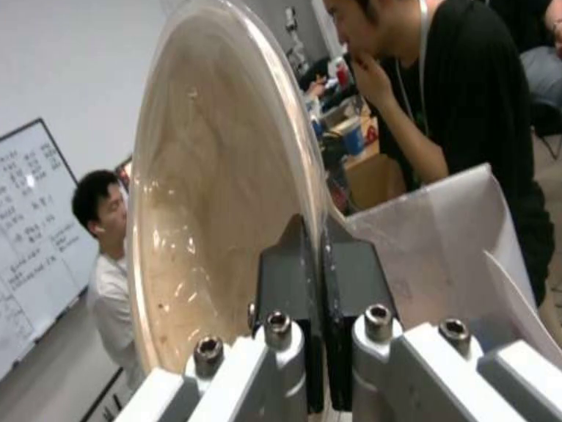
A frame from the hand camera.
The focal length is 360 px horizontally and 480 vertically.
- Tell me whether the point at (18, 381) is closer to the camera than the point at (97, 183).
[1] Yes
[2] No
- 2
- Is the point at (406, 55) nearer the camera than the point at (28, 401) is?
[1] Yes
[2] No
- 1
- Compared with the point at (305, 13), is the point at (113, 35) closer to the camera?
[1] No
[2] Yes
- 2
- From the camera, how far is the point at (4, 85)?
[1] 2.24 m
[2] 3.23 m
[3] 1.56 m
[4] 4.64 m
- 1
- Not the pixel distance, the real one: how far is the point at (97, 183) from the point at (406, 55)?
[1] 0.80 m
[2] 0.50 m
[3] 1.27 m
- 3
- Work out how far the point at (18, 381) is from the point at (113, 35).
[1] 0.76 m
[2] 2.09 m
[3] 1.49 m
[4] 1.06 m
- 2
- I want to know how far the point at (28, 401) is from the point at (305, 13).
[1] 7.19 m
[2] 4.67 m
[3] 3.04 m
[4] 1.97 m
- 2
